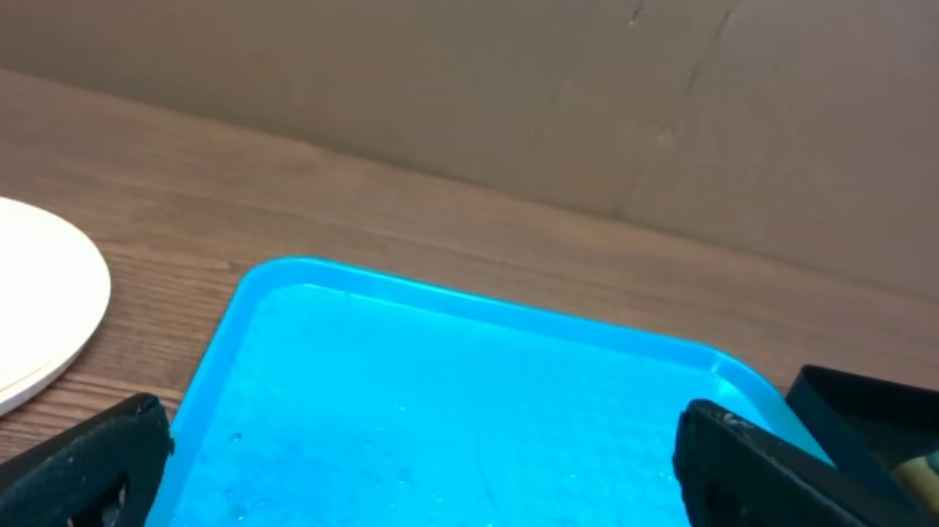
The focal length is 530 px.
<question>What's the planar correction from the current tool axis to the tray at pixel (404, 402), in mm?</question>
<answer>11 millimeters to the left / 154 millimeters down</answer>
